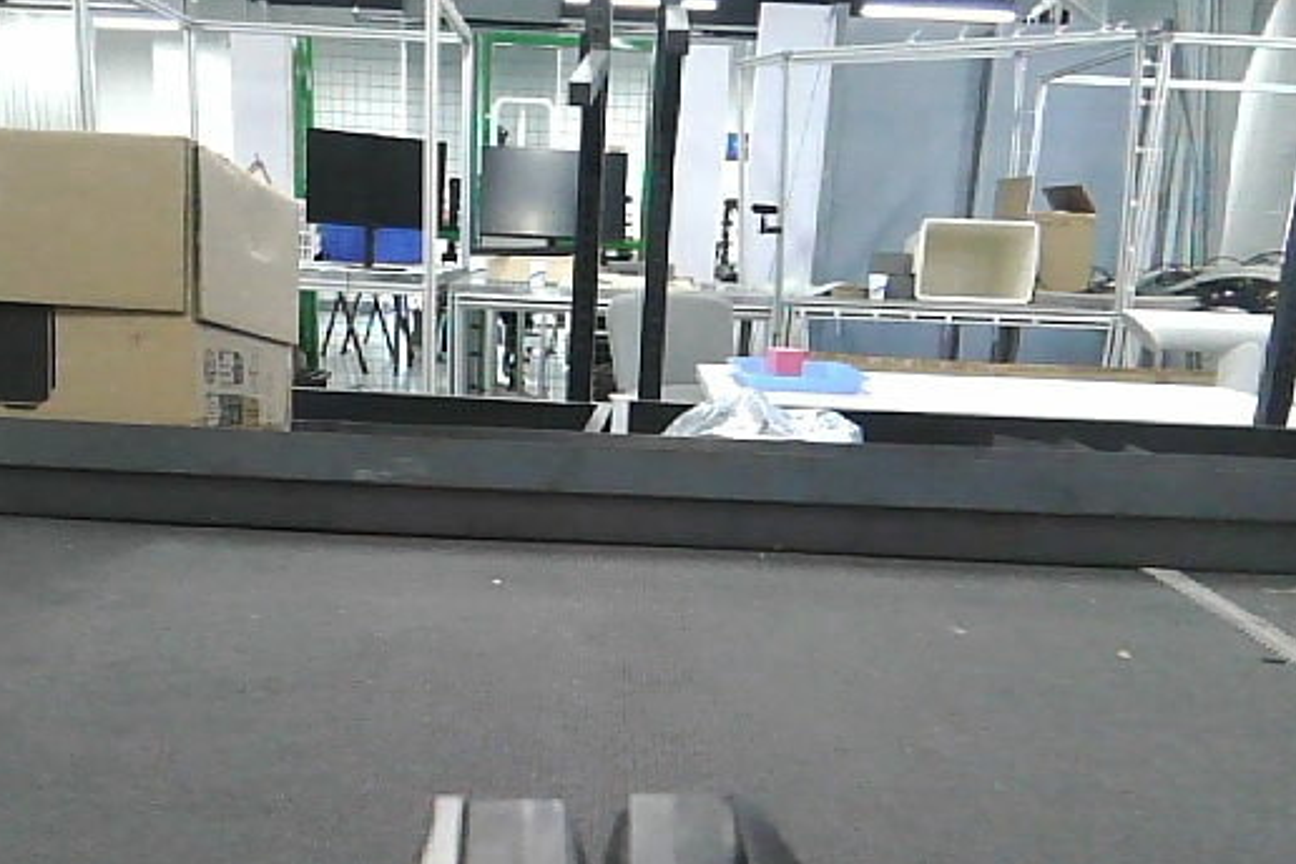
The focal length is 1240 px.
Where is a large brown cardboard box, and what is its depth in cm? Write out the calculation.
Pixel: (149, 254)
Opposite edges: (34, 412), (47, 133)
Size in pixels = sqrt((47 - 34)**2 + (412 - 133)**2) = 279 px
True size ~ 20.4 cm
Distance = focal length * true size / size in pixels = 1240 * 20.4 / 279 = 90.7 cm
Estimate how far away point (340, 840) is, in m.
0.486
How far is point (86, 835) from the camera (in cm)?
48.4
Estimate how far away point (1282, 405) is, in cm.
181.3
